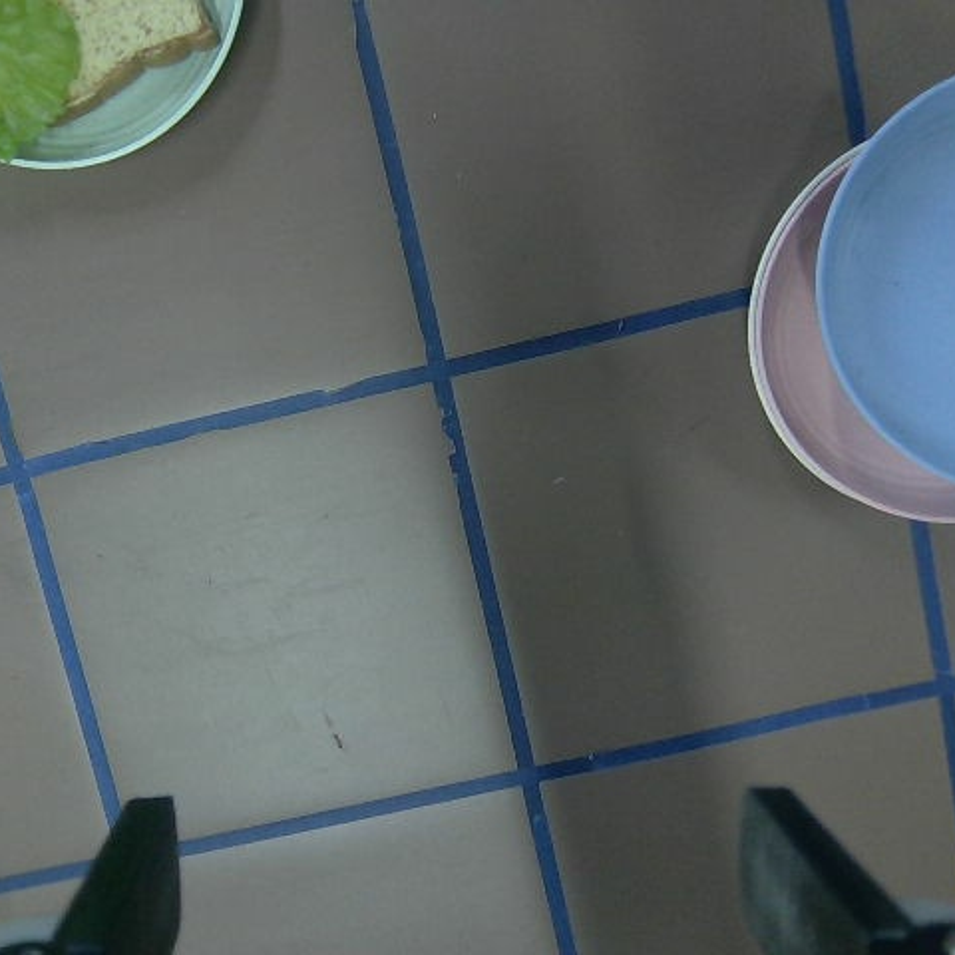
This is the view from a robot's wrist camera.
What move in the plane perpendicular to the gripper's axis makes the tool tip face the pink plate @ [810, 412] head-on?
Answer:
right 0.214 meters; up 0.056 meters
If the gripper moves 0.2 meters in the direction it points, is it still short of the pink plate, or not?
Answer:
yep
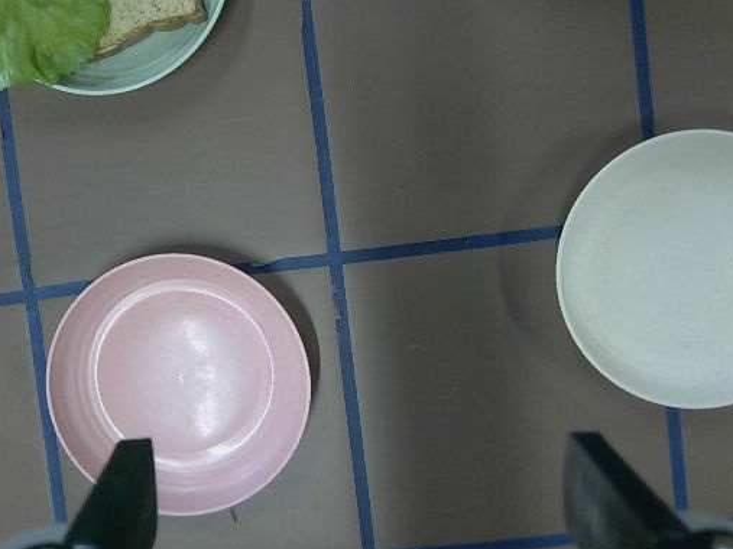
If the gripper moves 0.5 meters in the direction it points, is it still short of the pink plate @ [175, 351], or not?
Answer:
nope
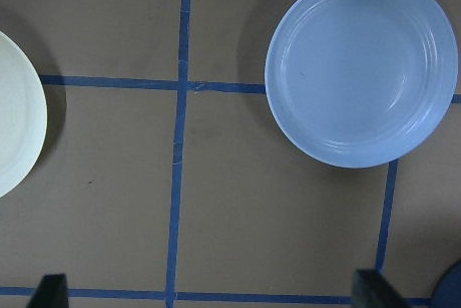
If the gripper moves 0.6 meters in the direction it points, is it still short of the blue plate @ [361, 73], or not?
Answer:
nope
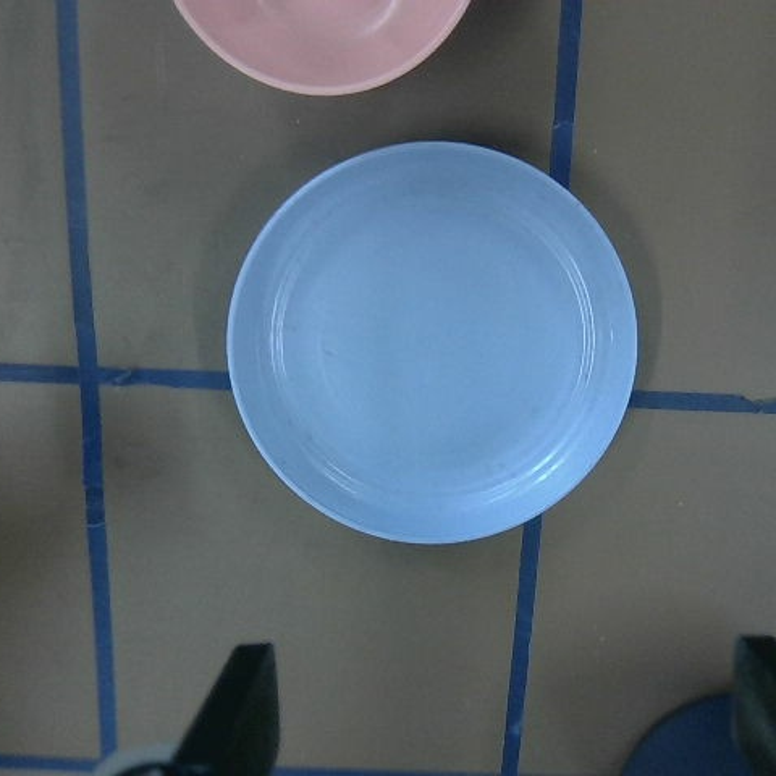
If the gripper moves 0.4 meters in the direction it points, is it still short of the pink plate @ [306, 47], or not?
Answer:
nope
